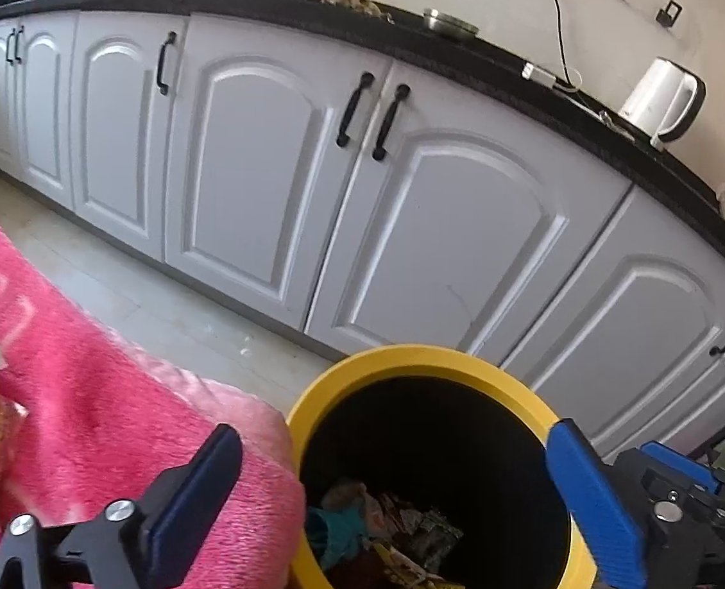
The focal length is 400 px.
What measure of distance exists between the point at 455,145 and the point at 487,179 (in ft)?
0.23

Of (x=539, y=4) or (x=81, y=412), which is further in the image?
(x=539, y=4)

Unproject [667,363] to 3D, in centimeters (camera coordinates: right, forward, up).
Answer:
(59.5, 59.6, -12.4)

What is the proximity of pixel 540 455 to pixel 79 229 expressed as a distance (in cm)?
133.3

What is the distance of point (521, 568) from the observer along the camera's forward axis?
28.8 cm

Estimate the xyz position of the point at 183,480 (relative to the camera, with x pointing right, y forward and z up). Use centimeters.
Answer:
(-4.4, 8.1, -4.4)

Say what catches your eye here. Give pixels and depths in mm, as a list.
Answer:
- pink blanket (88, 379): 173 mm
- kettle (662, 100): 630 mm
- yellow-rimmed bin (409, 361): 336 mm

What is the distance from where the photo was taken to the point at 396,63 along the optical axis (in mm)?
501

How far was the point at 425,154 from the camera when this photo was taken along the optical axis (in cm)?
56.6

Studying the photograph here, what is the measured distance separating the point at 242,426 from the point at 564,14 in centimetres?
114.0

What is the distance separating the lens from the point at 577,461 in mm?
88

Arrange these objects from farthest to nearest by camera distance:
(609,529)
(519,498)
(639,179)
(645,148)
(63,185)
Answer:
(63,185)
(645,148)
(639,179)
(519,498)
(609,529)

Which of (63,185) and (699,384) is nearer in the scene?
(699,384)

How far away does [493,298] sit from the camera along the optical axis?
0.66 metres

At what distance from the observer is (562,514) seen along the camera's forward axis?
0.902 ft

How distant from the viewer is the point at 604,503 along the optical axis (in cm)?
7.1

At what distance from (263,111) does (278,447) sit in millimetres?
581

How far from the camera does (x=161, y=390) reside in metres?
0.19
